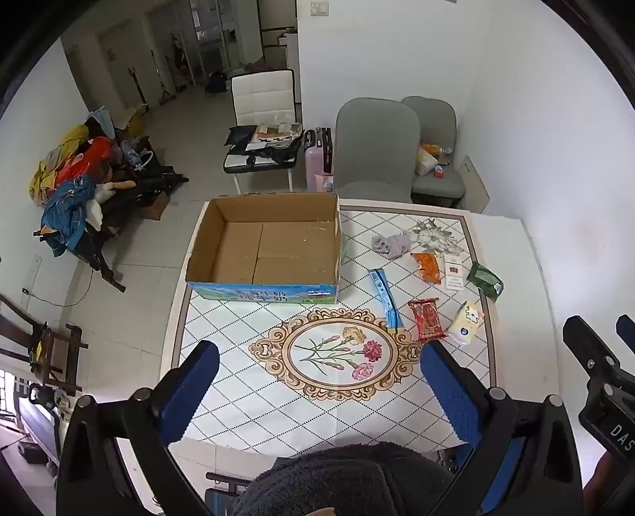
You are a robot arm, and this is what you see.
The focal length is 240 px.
camera-to-point 219,450 distance:
909 millimetres.
3D distance between point 198,182 and point 219,450:
1937 millimetres.
further back: point 198,182 or point 317,276:
Point 198,182.
